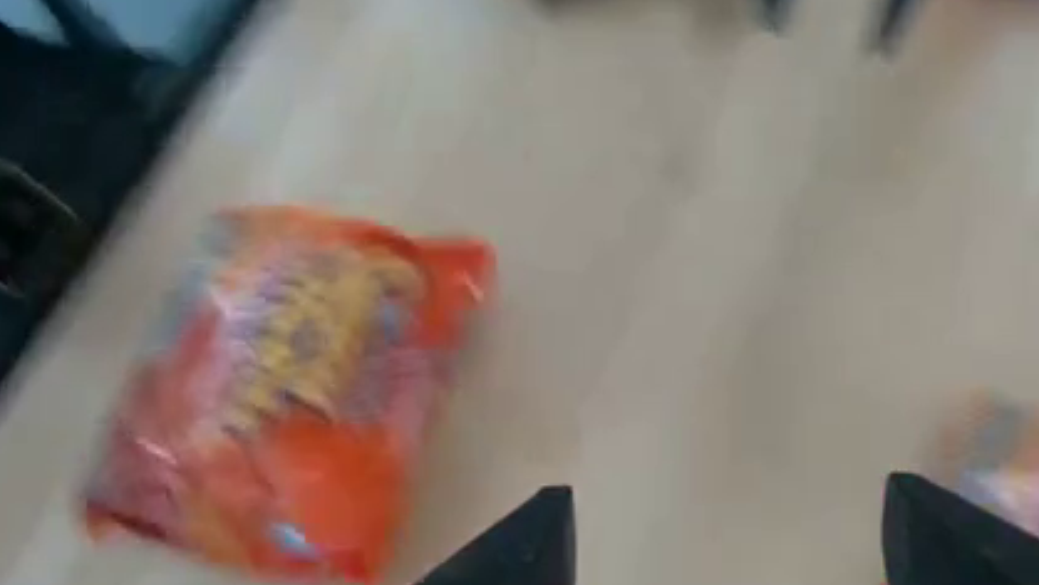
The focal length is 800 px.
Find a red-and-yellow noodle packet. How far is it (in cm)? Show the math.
Pixel: (281, 392)
Edge pixels: (222, 560), (349, 221)
Size in pixels = sqrt((349 - 222)^2 + (560 - 221)^2) = 362 px
Actual size ≈ 13.2 cm
Distance from the camera = focal length * actual size / size in pixels = 800 * 13.2 / 362 = 29.2 cm
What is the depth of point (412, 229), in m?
0.349
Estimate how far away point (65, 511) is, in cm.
30.5
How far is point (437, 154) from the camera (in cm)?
36.4
